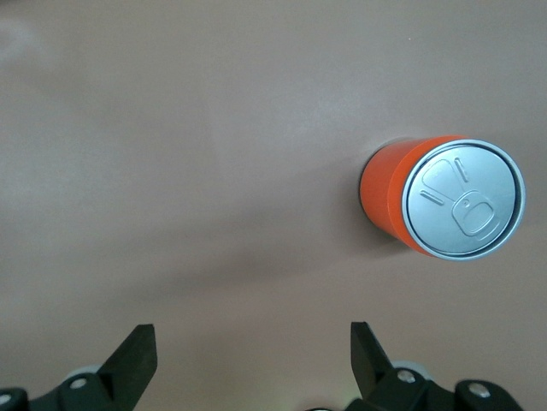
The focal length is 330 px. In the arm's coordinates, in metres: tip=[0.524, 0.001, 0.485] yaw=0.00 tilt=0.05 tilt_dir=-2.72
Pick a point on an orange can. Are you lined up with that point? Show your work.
Orange can: at (447, 194)
Where the gripper would land: (278, 203)
Gap right in the image ~ 0.234 m
Gap up in the image ~ 0.035 m
Image right, in the arm's axes = (cos(yaw), sin(yaw)) = (cos(0.00), sin(0.00)) = (1.000, 0.000)
Image up, in the arm's axes = (-sin(yaw), cos(yaw)) = (0.000, 1.000)
Move = gap right * image right + gap up * image up = 0.234 * (1.000, 0.000) + 0.035 * (0.000, 1.000) = (0.234, 0.035) m
Goal = tip + move = (0.524, 0.001) + (0.234, 0.035) = (0.758, 0.036) m
Distance to move = sqrt(0.234**2 + 0.035**2) = 0.237 m
Lined up (within 0.02 m)? 0.237 >= 0.02, so no
